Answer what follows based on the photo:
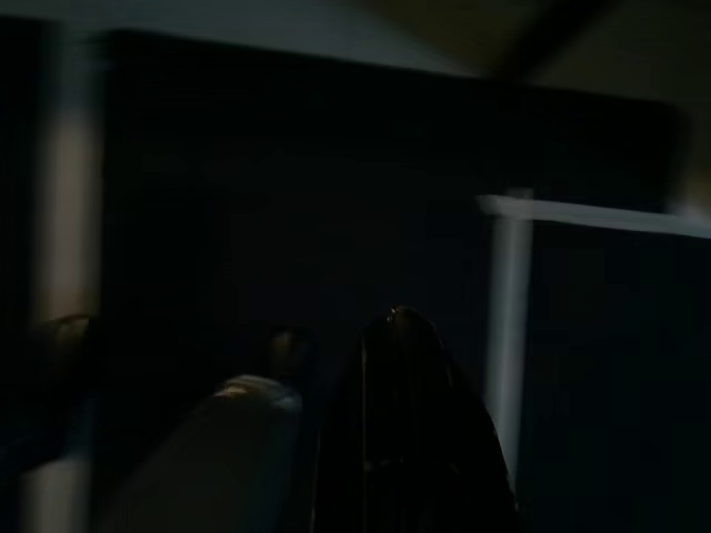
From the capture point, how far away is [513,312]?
25.86 inches

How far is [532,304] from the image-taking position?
661 mm

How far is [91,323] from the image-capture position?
566 mm

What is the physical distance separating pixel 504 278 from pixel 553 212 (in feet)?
0.42

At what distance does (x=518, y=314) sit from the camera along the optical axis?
0.66 meters

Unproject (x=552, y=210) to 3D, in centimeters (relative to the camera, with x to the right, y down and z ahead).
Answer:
(29.6, -7.2, 68.0)

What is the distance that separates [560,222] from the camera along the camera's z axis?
2.229 feet

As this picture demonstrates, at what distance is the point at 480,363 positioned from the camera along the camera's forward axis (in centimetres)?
64.7

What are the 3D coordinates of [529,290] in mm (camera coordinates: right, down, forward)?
(254, 48, 661)

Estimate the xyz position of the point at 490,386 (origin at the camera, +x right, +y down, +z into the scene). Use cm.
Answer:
(19.3, 18.7, 64.8)

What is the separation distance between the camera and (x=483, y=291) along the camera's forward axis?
25.65 inches

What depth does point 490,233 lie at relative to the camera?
2.158ft

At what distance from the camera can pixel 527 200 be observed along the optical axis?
673 mm
